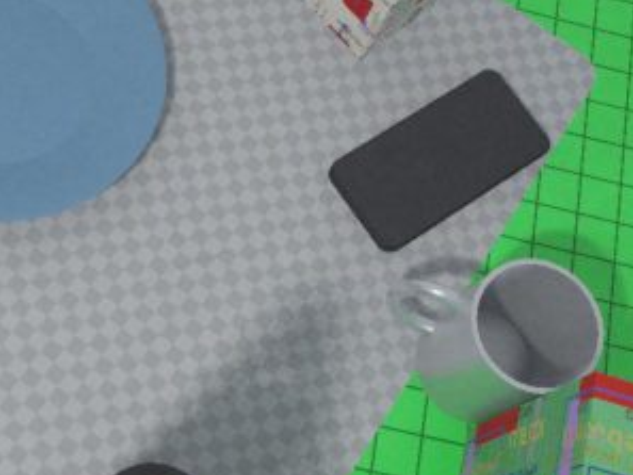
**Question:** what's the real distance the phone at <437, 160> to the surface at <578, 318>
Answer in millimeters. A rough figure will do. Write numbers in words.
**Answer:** One hundred forty-six millimetres

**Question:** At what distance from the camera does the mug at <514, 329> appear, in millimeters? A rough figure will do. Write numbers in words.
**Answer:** Seven hundred seventy-one millimetres

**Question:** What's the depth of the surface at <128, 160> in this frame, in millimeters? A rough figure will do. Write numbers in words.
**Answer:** Seven hundred twenty-six millimetres

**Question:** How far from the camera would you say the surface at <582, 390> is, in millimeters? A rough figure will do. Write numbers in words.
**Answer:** Five hundred ninety-nine millimetres

